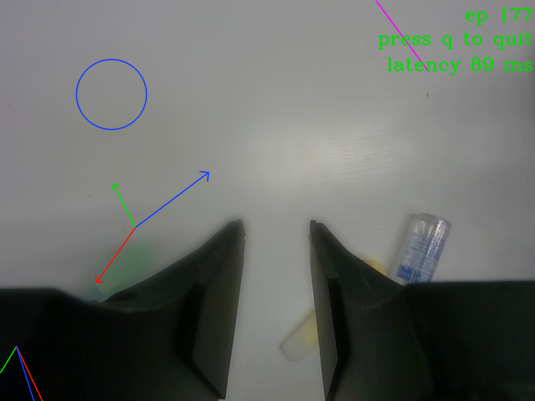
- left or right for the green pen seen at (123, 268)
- Left.
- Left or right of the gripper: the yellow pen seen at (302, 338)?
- Right, as far as I can tell.
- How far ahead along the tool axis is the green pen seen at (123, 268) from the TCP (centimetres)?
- It's 5.3cm.
